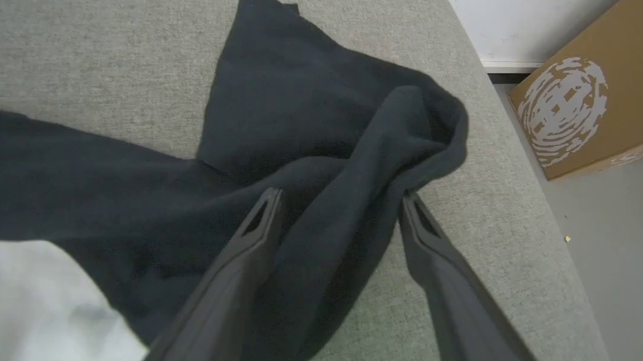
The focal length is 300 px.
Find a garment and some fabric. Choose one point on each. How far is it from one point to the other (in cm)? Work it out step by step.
Garment: pixel (335, 127), depth ≈ 15.7 cm
Fabric: pixel (96, 21), depth ≈ 16.1 cm
Gap in the image plane ≈ 14.7 cm
Depth gap = 16.1 - 15.7 = 0.4 cm
Straight-line distance = √(gap in the image plane² + depth gap²) = √(14.7² + 0.4²) = 14.7 cm
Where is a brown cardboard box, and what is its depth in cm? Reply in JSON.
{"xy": [620, 101], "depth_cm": 51.0}
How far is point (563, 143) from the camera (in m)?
0.62
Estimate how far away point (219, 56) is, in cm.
16.9
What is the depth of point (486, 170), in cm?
19.5
